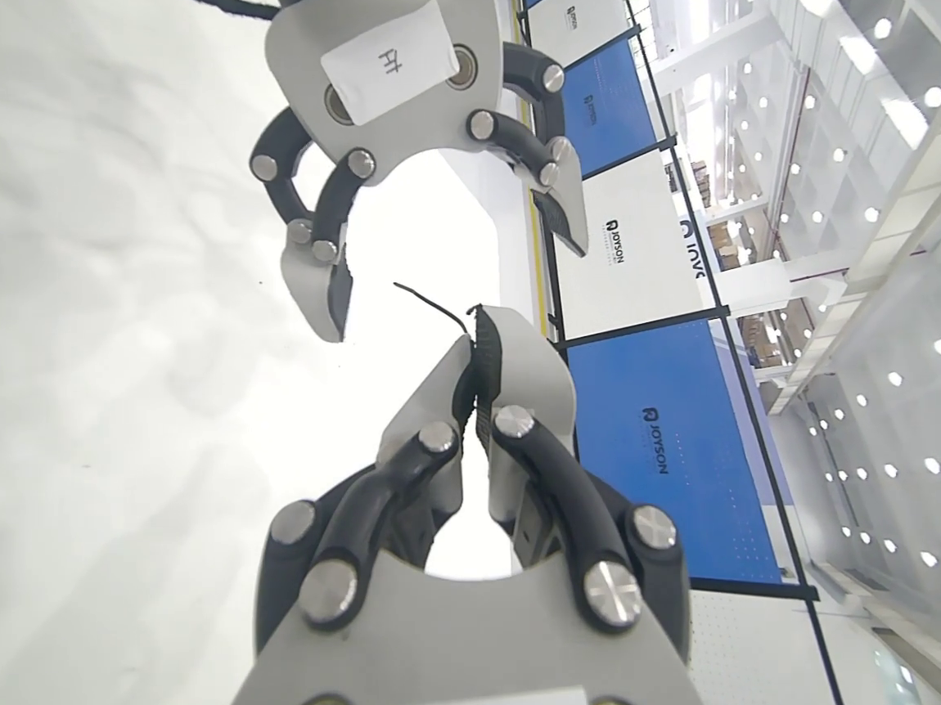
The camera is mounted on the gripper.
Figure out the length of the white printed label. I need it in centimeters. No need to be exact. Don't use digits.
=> Four centimetres.
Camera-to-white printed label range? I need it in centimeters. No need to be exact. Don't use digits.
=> Eleven centimetres.
